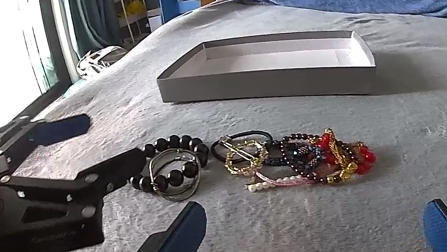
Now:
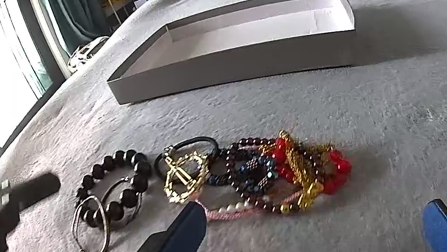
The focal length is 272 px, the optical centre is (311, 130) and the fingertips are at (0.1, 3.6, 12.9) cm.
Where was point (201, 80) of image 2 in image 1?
[241, 92]
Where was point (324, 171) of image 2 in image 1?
[357, 158]
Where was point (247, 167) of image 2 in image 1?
[299, 151]
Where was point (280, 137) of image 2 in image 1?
[326, 133]
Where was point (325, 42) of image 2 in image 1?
[349, 74]
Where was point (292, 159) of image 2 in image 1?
[334, 148]
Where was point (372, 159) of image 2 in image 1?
[389, 154]
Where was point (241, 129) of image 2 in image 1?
[287, 130]
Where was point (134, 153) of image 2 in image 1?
[190, 138]
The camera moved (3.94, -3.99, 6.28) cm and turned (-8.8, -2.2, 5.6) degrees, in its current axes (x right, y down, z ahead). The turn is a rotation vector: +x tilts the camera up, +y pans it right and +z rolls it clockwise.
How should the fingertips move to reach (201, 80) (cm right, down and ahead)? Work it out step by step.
In image 1: (241, 92)
Lens distortion: too large to triangulate
Estimated depth ~ 26.2 cm
Right of the camera ~ -11.4 cm
Down from the camera ~ -5.2 cm
Offset = (right, down, depth) - fingertips = (-11.4, -5.2, 26.2) - (0.1, 3.6, 12.9) = (-11.5, -8.8, 13.3) cm
Between the fingers? no
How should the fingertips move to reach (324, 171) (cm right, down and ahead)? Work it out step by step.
In image 1: (357, 158)
Lens distortion: small
With the camera's turn undone = (357, 158) rotated by (8.8, 2.2, -5.6) degrees = (368, 111)
Shift in y = 111 - 171 = -60 px
Pixels from centre = 111 - 130 = -19 px
Depth = (focal length * move down - pixels from centre * move ahead) / shift = (272 * (-3.99) - (-19) * 6.28) / (-60) = (-1085.28 - (-119.32)) / (-60) = -965.96 / (-60) = 16.1 cm
Right of the camera = (x - centre x) * depth / focal length = (324 - 311) * 16.1 / 272 = 0.8 cm
Down from the camera = (y - centre y) * depth / focal length = (171 - 130) * 16.1 / 272 = 2.4 cm
Offset = (right, down, depth) - fingertips = (0.8, 2.4, 16.1) - (0.1, 3.6, 12.9) = (0.7, -1.2, 3.2) cm
Between the fingers? no
